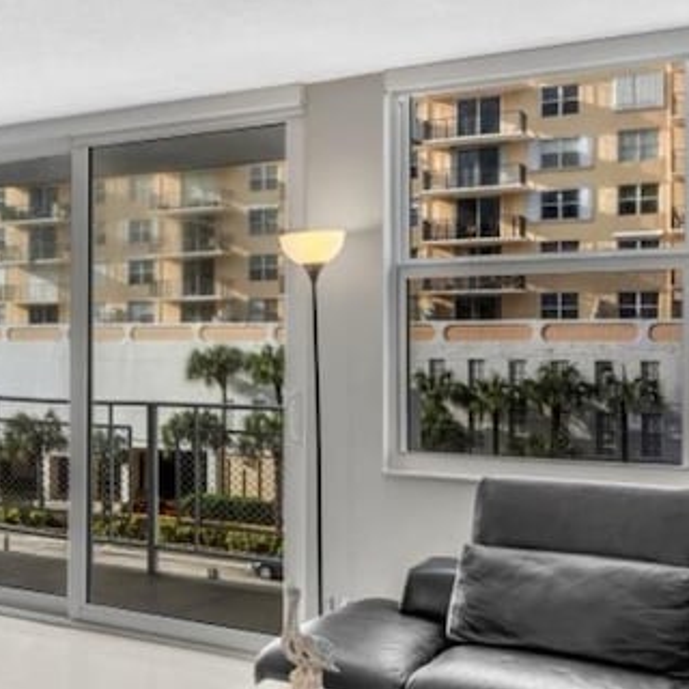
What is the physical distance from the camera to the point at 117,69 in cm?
406

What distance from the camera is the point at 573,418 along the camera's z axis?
3.76 m

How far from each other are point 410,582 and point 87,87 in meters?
2.56

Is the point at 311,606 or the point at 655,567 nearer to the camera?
the point at 655,567

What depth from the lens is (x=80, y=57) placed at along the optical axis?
3881mm

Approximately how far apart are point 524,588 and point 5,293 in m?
3.45

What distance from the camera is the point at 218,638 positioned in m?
4.42

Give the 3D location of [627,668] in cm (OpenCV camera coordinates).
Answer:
(84, 96, 280)

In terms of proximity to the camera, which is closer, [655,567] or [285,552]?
[655,567]

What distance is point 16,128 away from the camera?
5.06 meters

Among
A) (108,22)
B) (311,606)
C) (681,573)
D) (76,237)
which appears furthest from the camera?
(76,237)

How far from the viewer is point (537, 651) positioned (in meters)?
2.93

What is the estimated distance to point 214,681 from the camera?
13.0 ft

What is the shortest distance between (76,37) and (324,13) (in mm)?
941

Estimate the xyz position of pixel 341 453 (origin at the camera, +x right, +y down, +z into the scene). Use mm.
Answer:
(-12, 469, 4130)

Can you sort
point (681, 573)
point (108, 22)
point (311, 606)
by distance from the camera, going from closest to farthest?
point (681, 573) → point (108, 22) → point (311, 606)

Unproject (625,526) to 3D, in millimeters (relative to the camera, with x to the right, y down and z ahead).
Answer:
(917, 595, 3111)

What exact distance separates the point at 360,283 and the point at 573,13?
1343mm

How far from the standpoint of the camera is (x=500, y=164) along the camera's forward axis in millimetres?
3956

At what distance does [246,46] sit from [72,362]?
1990 millimetres

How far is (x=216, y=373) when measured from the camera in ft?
15.1

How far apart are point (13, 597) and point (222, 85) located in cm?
290
